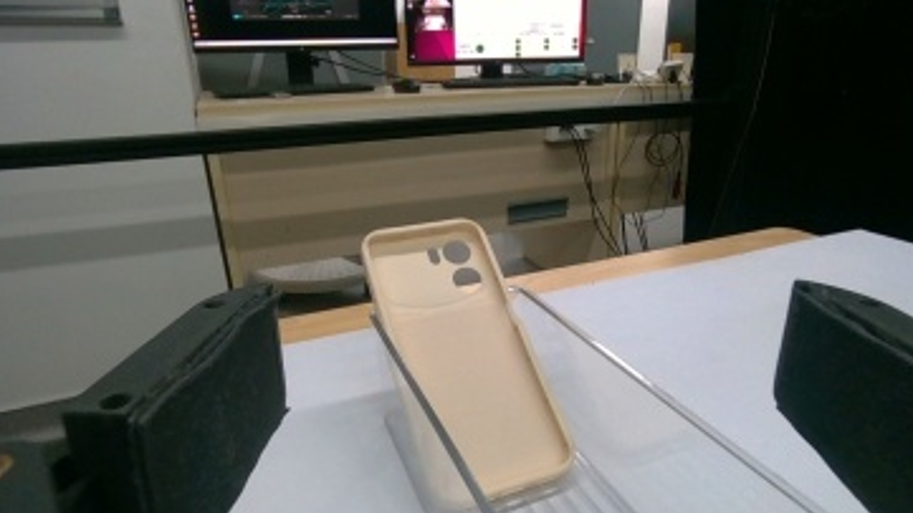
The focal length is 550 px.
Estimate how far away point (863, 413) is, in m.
0.08
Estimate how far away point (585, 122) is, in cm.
130.3
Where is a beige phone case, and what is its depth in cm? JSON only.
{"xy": [443, 309], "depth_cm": 33.1}
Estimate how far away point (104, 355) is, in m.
1.35
